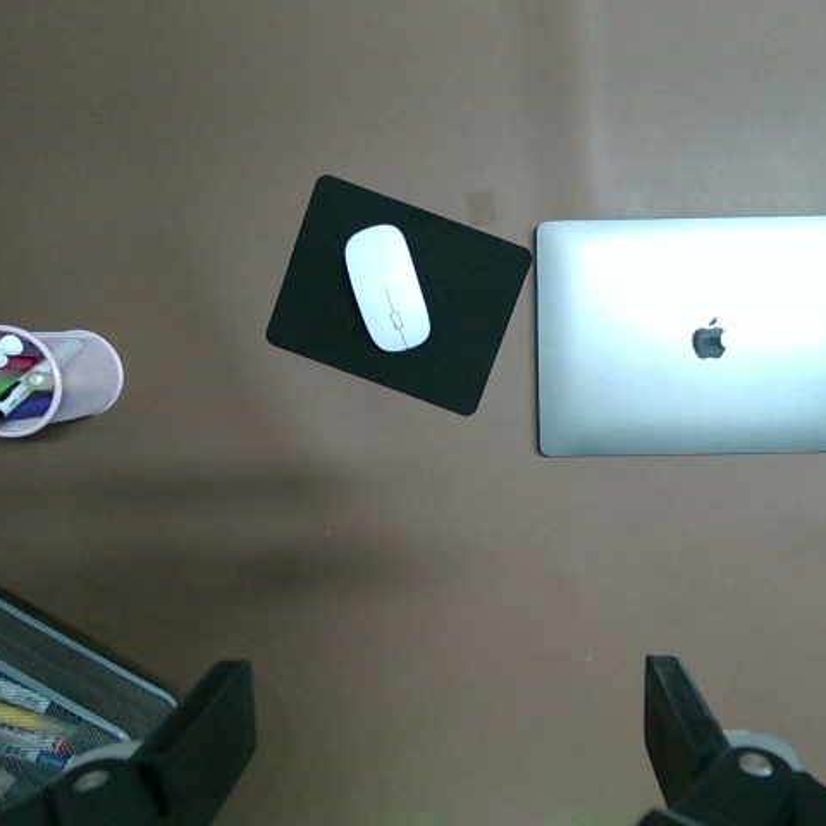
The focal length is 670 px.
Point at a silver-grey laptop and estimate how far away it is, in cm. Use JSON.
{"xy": [697, 334], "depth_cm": 59.8}
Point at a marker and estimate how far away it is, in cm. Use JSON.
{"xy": [35, 405], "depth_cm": 54.4}
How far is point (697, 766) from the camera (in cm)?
11.2
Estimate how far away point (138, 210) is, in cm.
60.6
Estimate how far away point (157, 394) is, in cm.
62.7
